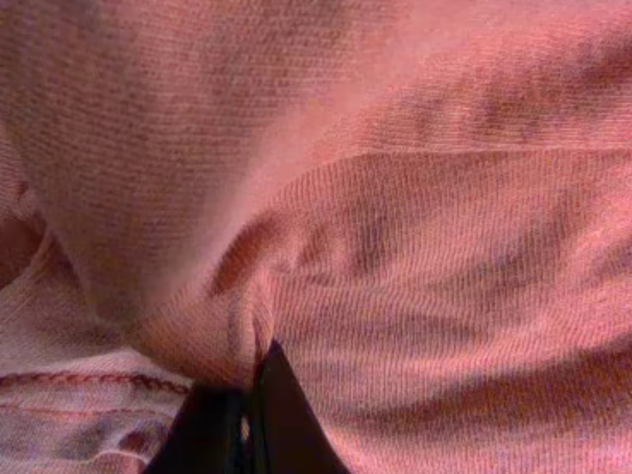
Give the up/down error between the gripper's forward axis and the cloth at [187, 112], measured in the wrist camera view. Answer in metres. Answer: 0.048 up
